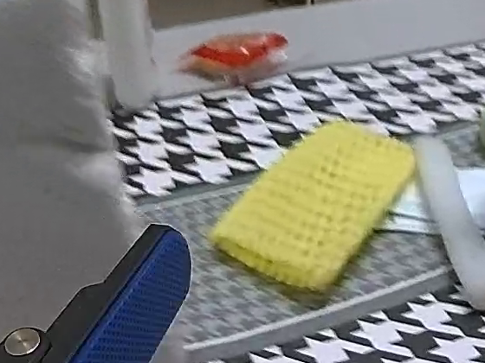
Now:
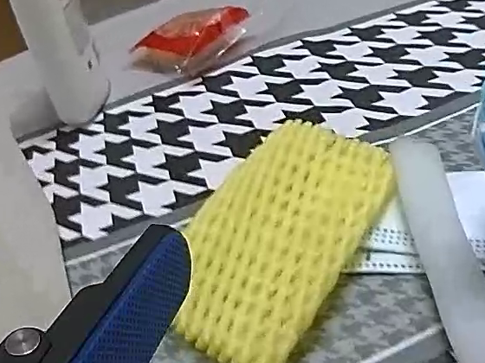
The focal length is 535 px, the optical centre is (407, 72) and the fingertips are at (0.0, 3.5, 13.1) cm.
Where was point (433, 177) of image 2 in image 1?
[445, 166]
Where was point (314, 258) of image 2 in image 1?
[350, 217]
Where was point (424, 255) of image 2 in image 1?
[438, 217]
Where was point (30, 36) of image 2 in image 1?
[109, 30]
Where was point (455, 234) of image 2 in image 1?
[461, 207]
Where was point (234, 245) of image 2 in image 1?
[290, 201]
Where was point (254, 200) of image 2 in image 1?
[306, 171]
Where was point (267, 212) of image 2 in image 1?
[316, 180]
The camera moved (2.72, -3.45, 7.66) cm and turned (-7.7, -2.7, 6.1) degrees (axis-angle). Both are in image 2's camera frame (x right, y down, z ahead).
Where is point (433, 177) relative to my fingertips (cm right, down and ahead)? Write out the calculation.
Match in image 1: (445, 166)
Lens distortion: small
Without the rotation = (445, 166) rotated by (7.7, 2.7, -6.1) degrees = (476, 88)
Disparity in y = 88 − 177 = -89 px
Pixels from centre = 88 − 72 = 16 px
Depth = (focal length × move down − pixels from centre × move ahead) / disparity = (535 × (-3.45) − 16 × 7.66) / (-89) = (-1845.75 − 122.56) / (-89) = -1968.31 / (-89) = 22.1 cm
Right of the camera = (x − centre x) × depth / focal length = (433 − 407) × 22.1 / 535 = 1.1 cm
Down from the camera = (y − centre y) × depth / focal length = (177 − 72) × 22.1 / 535 = 4.3 cm
Offset = (right, down, depth) − fingertips = (1.1, 4.3, 22.1) − (0.0, 3.5, 13.1) = (1.1, 0.8, 9.0) cm
Between the fingers? no
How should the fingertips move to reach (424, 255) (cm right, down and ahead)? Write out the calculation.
Match in image 1: (438, 217)
Lens distortion: small
Without the rotation = (438, 217) rotated by (7.7, 2.7, -6.1) degrees = (473, 137)
Disparity in y = 137 − 255 = -118 px
Pixels from centre = 137 − 72 = 65 px
Depth = (focal length × move down − pixels from centre × move ahead) / disparity = (535 × (-3.45) − 65 × 7.66) / (-118) = (-1845.75 − 497.9) / (-118) = -2343.65 / (-118) = 19.9 cm
Right of the camera ≈ 0.7 cm
Down from the camera ≈ 7.1 cm
Offset = (right, down, depth) − fingertips = (0.7, 7.1, 19.9) − (0.0, 3.5, 13.1) = (0.7, 3.6, 6.8) cm
Between the fingers? no
